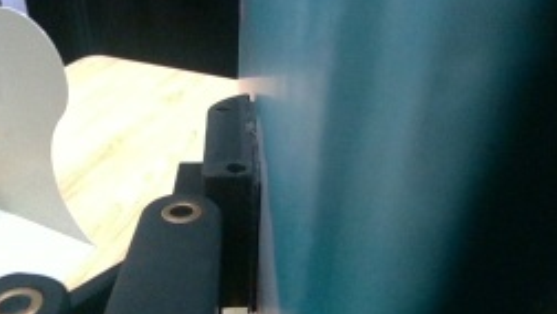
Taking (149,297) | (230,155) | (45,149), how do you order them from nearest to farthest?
(149,297) → (230,155) → (45,149)

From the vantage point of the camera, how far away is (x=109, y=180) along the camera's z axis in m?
0.42

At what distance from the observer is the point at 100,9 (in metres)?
1.50

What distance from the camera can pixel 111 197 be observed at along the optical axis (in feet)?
1.30

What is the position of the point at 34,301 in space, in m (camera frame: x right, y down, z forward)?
(-0.033, 0.019, 0.062)

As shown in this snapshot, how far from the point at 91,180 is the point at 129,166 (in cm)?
3.7

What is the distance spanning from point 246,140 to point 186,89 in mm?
493

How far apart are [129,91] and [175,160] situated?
17.1cm

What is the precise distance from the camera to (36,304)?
0.06m

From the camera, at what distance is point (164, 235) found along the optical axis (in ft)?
0.25

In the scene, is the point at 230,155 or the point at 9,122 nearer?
the point at 230,155

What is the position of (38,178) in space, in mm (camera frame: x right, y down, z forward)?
(-173, 16, 333)

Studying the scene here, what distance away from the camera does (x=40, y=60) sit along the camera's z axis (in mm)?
277

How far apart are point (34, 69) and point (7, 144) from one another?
0.253 feet

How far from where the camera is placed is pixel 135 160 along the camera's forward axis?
17.56 inches

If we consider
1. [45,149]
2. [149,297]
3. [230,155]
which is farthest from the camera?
[45,149]

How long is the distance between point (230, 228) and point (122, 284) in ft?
0.11

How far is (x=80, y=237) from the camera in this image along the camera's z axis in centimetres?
34.8

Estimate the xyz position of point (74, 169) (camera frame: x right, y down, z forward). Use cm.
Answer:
(-18.9, 1.1, 42.9)

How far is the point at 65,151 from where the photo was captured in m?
0.45

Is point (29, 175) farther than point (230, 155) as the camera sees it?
Yes

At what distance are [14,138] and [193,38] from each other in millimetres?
1231
